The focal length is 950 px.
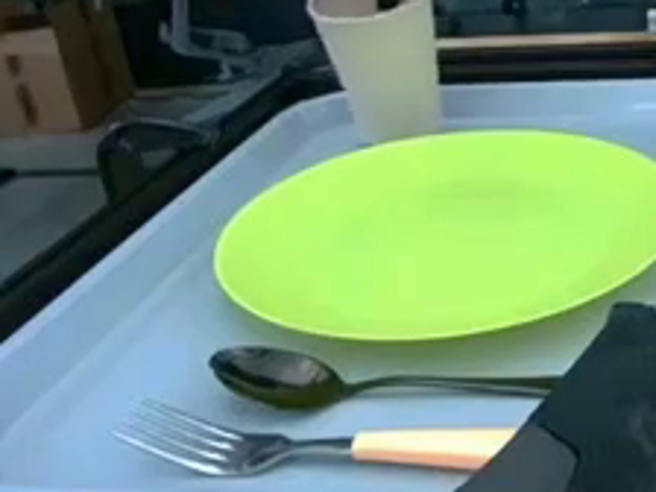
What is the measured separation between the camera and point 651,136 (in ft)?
2.04

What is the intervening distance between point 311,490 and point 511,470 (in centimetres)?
32.1

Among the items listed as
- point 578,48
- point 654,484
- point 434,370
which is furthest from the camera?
point 578,48

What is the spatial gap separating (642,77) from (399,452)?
45.9 centimetres

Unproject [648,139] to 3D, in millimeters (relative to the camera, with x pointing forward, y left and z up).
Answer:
(624, -219, 73)

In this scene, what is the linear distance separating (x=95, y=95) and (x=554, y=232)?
137.16 inches

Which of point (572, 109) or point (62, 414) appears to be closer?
point (62, 414)

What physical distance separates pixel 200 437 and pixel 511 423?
12.8 cm

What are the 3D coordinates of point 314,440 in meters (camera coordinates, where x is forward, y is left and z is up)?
(0.392, 0.003, -0.076)

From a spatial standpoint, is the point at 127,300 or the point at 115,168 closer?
the point at 127,300

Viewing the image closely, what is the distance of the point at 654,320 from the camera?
93 mm

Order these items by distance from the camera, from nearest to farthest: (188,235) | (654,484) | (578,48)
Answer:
(654,484) < (188,235) < (578,48)

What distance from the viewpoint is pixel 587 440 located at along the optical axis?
6.8 centimetres

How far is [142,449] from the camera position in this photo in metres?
0.42

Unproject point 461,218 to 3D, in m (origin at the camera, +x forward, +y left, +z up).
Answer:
(0.549, -0.077, 0.016)

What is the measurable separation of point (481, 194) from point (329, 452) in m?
0.23

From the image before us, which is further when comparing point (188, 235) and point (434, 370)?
point (188, 235)

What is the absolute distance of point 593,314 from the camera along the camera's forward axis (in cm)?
44.2

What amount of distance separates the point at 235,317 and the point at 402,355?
0.329 feet

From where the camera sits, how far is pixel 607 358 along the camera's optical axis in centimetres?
8.4

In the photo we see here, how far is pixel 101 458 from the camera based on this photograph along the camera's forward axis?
16.65 inches

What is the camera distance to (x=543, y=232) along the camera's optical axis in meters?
0.51

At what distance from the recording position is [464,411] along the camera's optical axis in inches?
15.66
